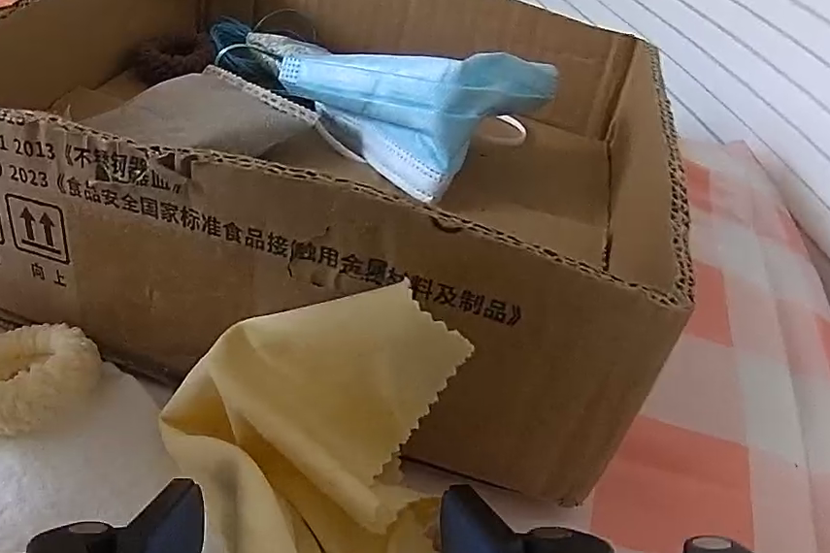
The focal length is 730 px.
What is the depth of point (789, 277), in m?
0.303
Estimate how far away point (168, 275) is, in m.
0.178
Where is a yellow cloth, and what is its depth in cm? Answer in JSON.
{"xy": [291, 421], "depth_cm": 14.8}
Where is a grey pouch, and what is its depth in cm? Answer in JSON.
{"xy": [215, 111], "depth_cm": 26.0}
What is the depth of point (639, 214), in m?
0.216
